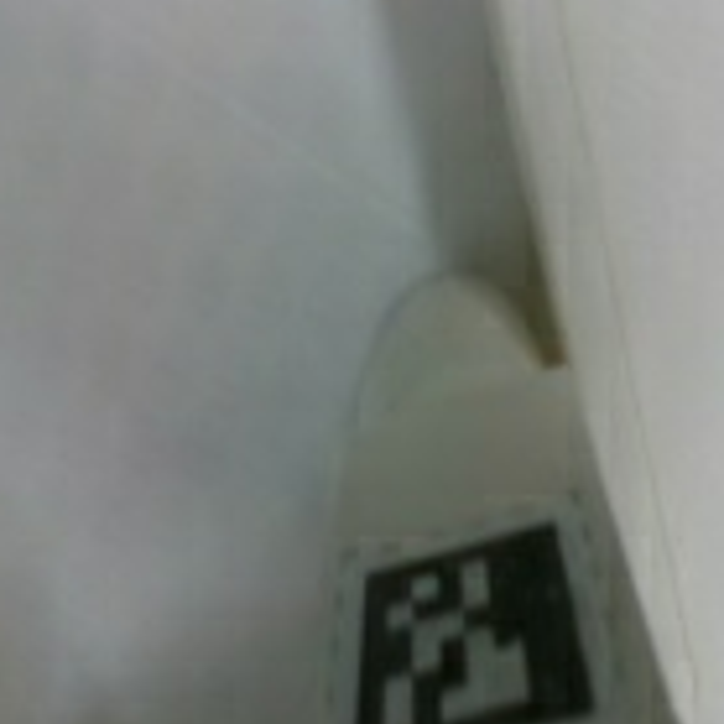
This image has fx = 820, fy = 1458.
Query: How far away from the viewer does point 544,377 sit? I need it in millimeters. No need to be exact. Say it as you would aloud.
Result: One hundred nine millimetres.
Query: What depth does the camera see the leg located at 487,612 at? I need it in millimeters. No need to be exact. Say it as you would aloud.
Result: Eighty-one millimetres.
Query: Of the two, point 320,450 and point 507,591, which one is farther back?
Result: Point 320,450.
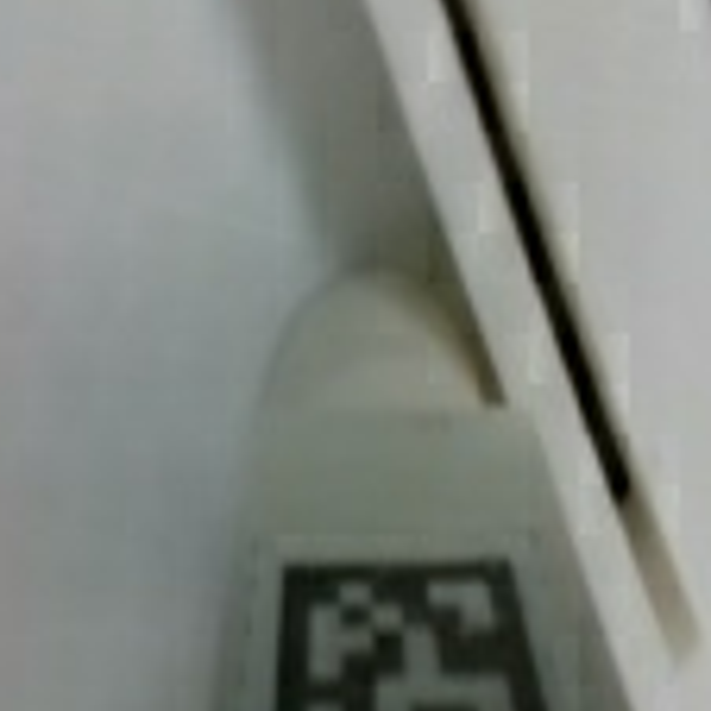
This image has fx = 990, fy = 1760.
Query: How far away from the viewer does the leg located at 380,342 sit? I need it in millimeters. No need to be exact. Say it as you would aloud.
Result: One hundred twenty-three millimetres.
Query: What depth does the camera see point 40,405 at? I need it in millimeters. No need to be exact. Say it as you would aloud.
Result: One hundred forty millimetres.
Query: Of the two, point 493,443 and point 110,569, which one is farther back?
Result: Point 110,569.
